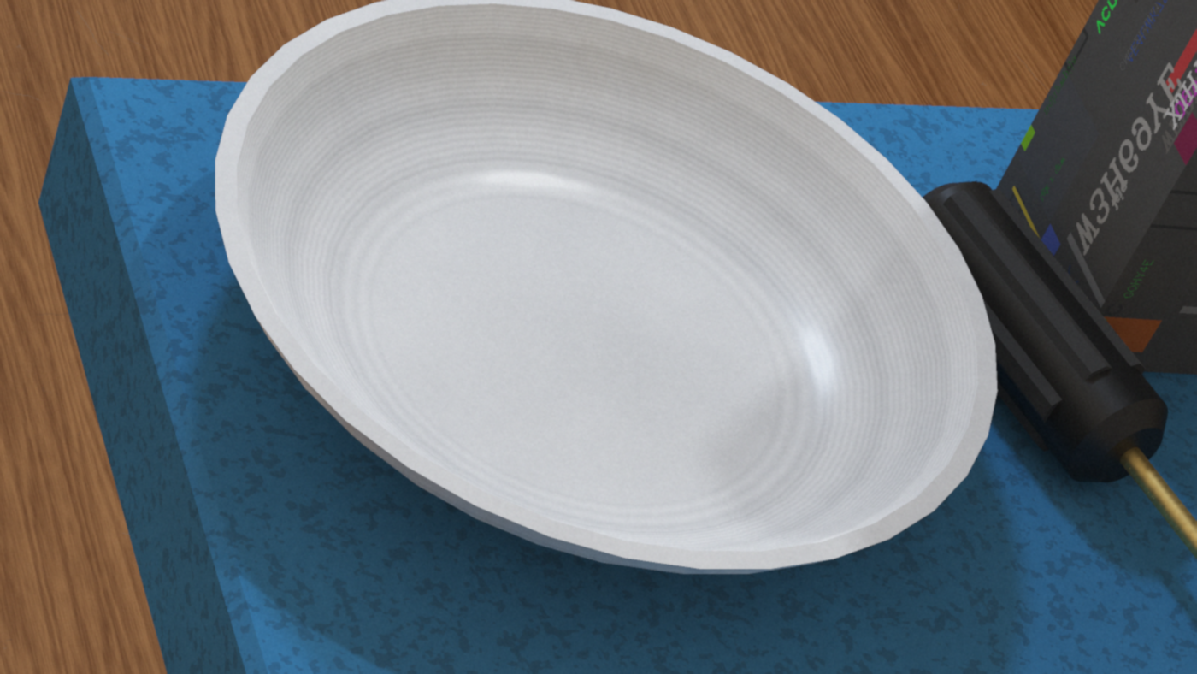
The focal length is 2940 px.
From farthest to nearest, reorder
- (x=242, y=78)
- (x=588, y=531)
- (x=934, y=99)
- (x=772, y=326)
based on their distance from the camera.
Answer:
1. (x=934, y=99)
2. (x=242, y=78)
3. (x=772, y=326)
4. (x=588, y=531)

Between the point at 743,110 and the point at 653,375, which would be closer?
the point at 653,375

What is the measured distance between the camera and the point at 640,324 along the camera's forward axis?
0.435 meters

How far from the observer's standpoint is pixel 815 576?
41.5 centimetres

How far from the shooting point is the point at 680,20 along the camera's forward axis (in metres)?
1.694

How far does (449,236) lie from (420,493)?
50mm

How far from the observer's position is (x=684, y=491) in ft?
1.354

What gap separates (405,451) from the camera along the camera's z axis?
0.375 metres

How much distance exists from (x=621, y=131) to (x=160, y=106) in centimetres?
7.1

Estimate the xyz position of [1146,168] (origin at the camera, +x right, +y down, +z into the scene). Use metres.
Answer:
(0.083, -0.026, 0.447)

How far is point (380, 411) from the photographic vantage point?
40.1cm

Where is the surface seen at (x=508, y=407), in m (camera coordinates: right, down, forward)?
(-0.013, 0.010, 0.414)

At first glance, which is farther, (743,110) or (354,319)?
(743,110)

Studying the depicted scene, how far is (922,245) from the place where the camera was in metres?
0.443

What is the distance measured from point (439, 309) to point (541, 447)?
28 mm

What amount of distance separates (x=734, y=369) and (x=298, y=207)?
0.069 m

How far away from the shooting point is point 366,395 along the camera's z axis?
40.2cm

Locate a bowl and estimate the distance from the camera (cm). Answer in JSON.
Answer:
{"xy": [604, 284], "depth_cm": 43.9}
